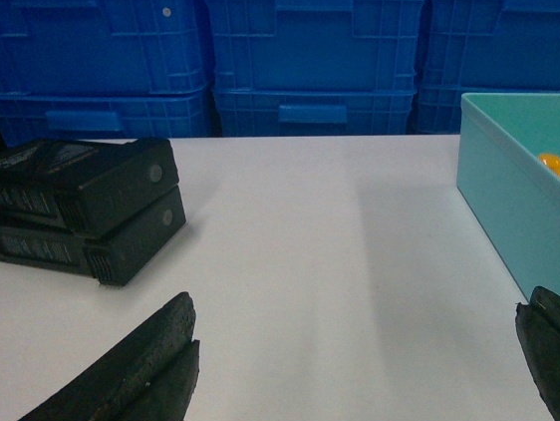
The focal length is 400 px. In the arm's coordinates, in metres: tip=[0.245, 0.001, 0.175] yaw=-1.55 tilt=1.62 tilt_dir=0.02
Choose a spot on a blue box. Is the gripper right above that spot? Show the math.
Blue box: pixel (537, 207)
Spot straight below the gripper: below the image
Offset right in the image ≈ 0.128 m
Offset up in the image ≈ 0.155 m
Image right, in the arm's axes = (cos(yaw), sin(yaw)) = (cos(-1.55), sin(-1.55)) = (0.021, -1.000)
Image up, in the arm's axes = (-sin(yaw), cos(yaw)) = (1.000, 0.021)
Move = offset right × image right + offset up × image up = 0.128 × (0.021, -1.000) + 0.155 × (1.000, 0.021) = (0.158, -0.125) m
New position = tip + move = (0.245, 0.001) + (0.158, -0.125) = (0.403, -0.124) m
Distance to move = √(0.158² + (-0.125)²) = 0.201 m
Lined up (within 0.02 m)? 0.201 ≥ 0.02, so no
